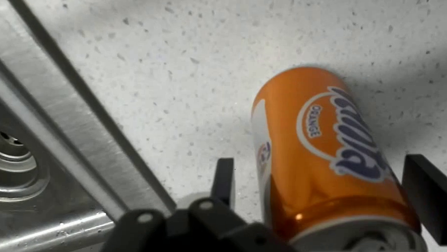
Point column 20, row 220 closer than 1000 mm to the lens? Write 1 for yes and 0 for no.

1

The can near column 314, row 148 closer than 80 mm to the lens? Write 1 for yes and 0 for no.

0

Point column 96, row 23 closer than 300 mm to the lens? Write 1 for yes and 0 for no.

1

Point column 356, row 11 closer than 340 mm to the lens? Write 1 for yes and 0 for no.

1

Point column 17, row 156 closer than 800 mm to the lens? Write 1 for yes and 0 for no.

1

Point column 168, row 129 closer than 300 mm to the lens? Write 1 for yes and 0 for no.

1

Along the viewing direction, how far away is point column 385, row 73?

Maybe 193 mm.

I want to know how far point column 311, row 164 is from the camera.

I'd say 129 mm.

